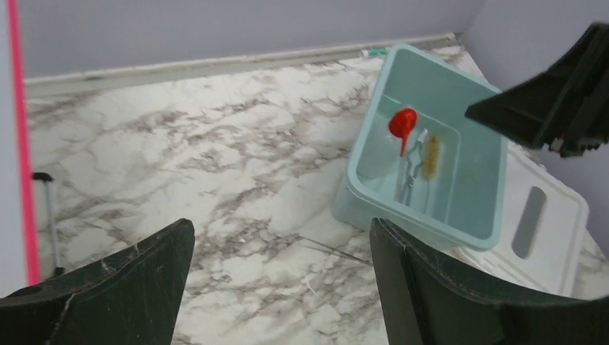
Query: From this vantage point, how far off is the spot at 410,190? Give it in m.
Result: around 0.60 metres
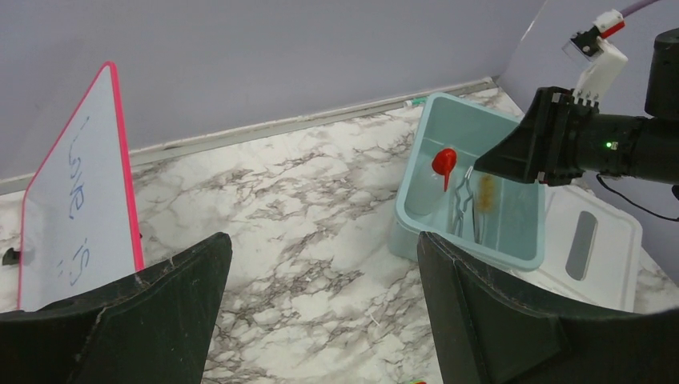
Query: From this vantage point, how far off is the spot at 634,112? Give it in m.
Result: around 0.67 metres
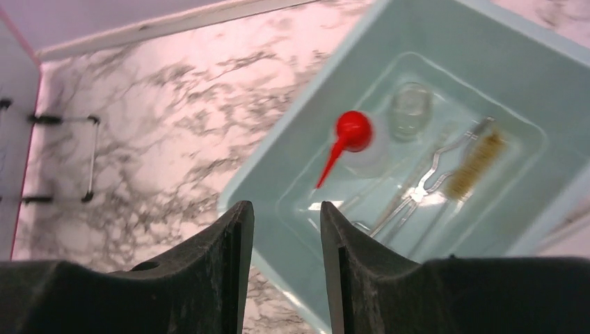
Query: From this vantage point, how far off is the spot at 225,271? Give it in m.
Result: around 0.09 metres
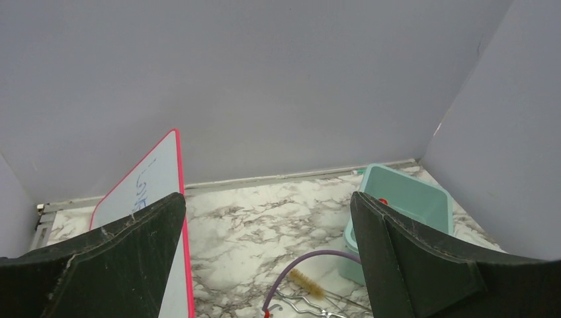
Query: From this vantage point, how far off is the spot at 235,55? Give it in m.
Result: around 0.60 metres
